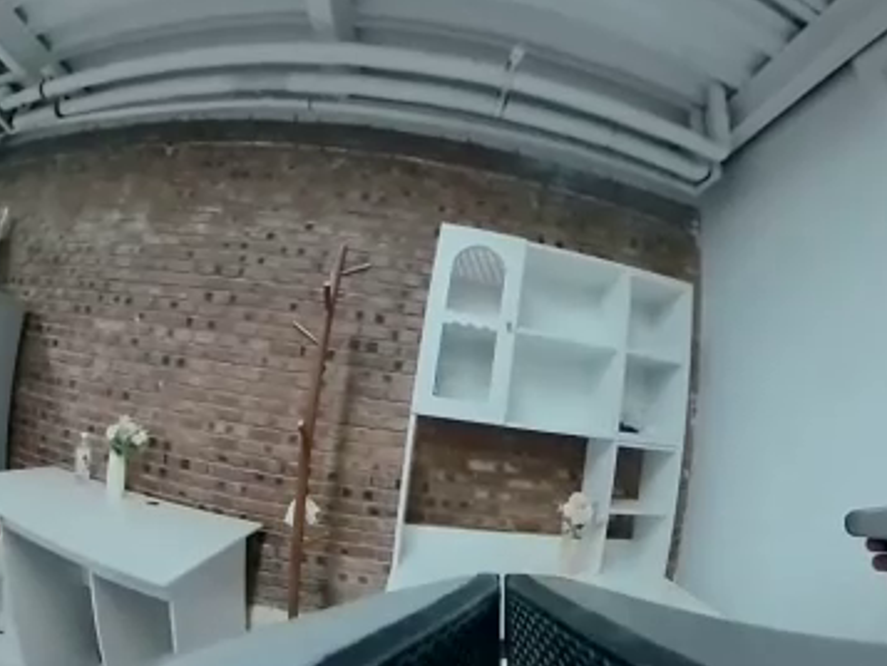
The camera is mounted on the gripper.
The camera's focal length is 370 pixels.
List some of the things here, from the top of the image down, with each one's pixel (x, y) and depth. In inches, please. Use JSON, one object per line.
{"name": "white metal rack", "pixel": [518, 334], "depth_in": 47.8}
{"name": "white flower vase", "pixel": [572, 550], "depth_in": 49.0}

